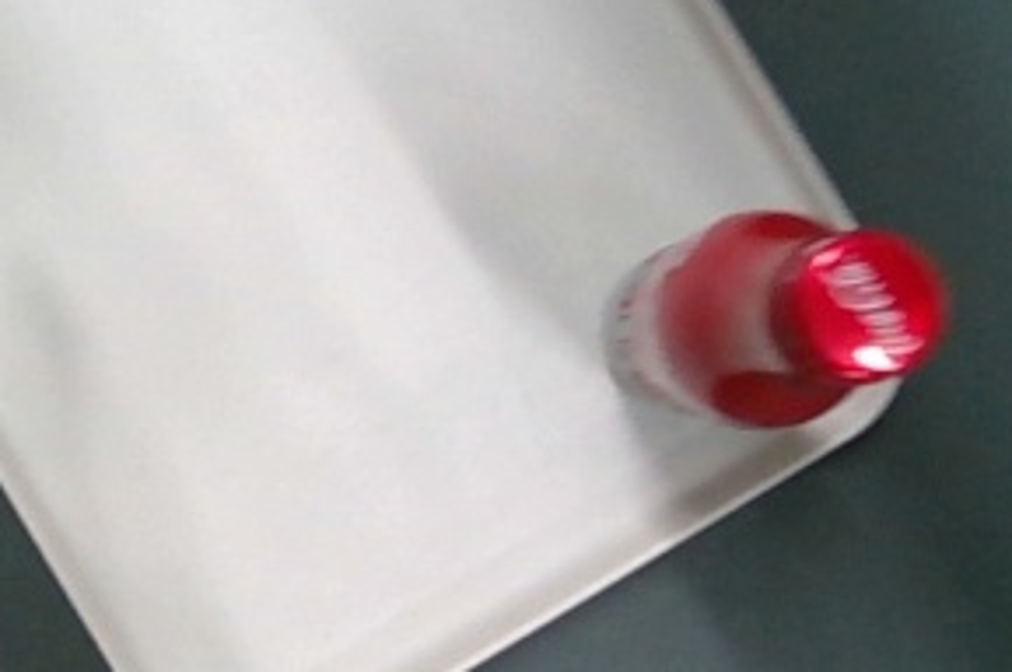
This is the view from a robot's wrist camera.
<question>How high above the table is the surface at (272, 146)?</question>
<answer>It's 0 millimeters up.</answer>
